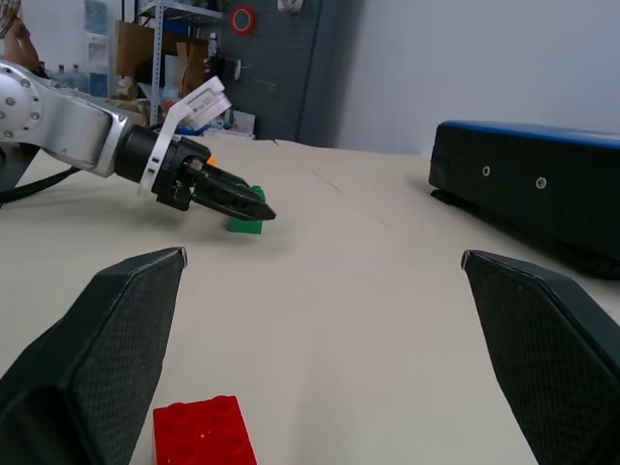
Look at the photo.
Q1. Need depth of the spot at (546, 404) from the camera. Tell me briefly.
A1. The spot at (546, 404) sits 6.8 cm from the camera.

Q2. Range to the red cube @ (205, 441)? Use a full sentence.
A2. The z-distance from the camera to the red cube @ (205, 441) is 13.8 cm.

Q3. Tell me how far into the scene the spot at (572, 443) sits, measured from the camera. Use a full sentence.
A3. In this image, the depth of the spot at (572, 443) is roughly 6.2 cm.

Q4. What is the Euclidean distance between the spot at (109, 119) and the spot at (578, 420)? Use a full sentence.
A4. The 3D distance between the spot at (109, 119) and the spot at (578, 420) comes to 35.3 cm.

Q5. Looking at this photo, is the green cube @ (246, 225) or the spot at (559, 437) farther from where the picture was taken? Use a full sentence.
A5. Comparing the spot at (559, 437) and the green cube @ (246, 225), the more distant object is the green cube @ (246, 225).

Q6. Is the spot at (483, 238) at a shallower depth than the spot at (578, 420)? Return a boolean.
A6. False

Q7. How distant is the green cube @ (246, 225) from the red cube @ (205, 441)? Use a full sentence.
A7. The red cube @ (205, 441) and the green cube @ (246, 225) sit about 26.2 cm from each other.

